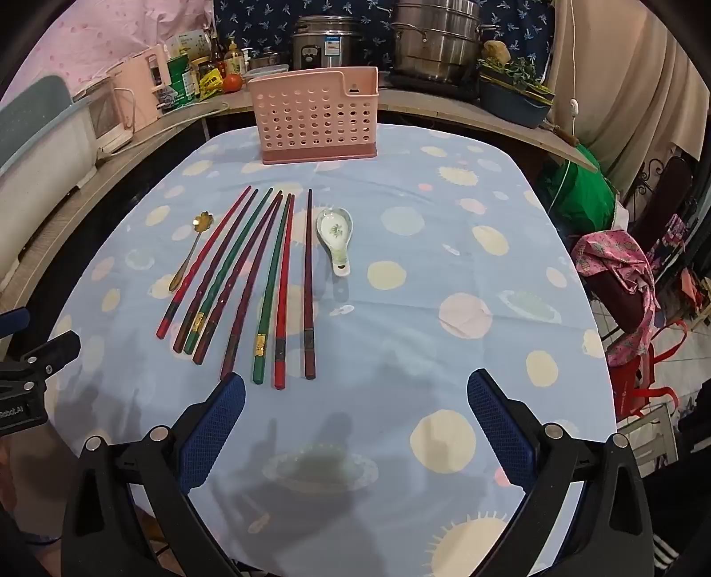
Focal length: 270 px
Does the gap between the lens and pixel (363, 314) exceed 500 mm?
no
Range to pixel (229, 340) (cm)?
20.5 cm
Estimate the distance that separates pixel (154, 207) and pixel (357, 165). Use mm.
328 mm
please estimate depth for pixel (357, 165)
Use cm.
37.0 cm
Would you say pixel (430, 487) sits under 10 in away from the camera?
yes
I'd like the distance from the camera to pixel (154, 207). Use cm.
33.2 cm
